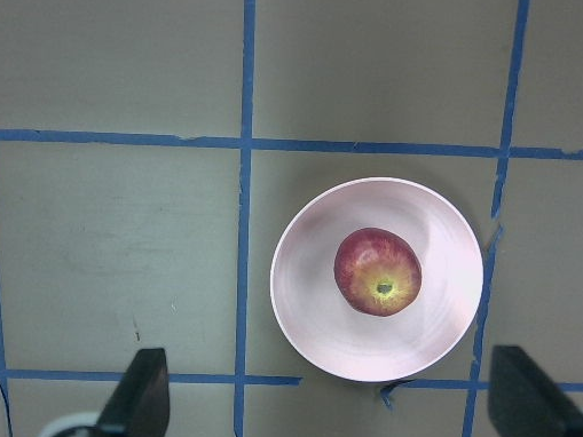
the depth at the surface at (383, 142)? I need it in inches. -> Somewhere near 19.3 inches.
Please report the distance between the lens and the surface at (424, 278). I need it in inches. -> The surface at (424, 278) sits about 20.2 inches away.
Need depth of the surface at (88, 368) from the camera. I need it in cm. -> Somewhere near 52.8 centimetres.
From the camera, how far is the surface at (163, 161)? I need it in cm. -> About 48.9 centimetres from the camera.
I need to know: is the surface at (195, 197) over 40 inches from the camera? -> no
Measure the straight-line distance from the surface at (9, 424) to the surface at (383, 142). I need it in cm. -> About 46.6 centimetres, straight-line.
